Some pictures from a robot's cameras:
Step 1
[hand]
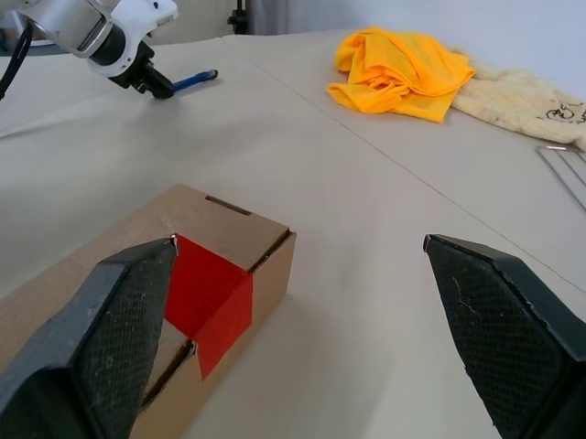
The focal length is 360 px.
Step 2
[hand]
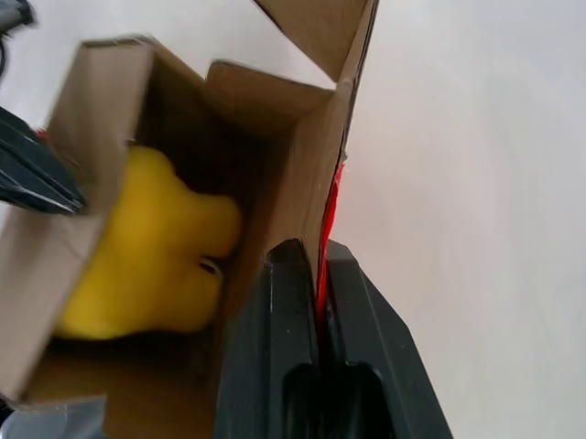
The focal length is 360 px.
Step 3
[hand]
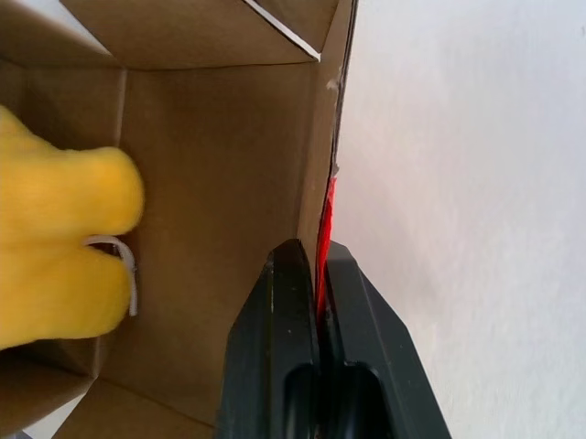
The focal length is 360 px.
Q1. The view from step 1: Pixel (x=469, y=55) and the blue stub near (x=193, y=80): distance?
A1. Going straight from pixel (x=469, y=55) to the blue stub near (x=193, y=80) covers 20.7 inches.

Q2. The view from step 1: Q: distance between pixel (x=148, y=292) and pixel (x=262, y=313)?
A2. The straight-line distance between pixel (x=148, y=292) and pixel (x=262, y=313) is 5.8 inches.

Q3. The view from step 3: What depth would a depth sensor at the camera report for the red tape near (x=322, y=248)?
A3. The camera sees the red tape near (x=322, y=248) at a depth of 2.8 inches.

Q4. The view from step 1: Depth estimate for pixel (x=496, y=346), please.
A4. Pixel (x=496, y=346) is at a depth of 2.8 inches.

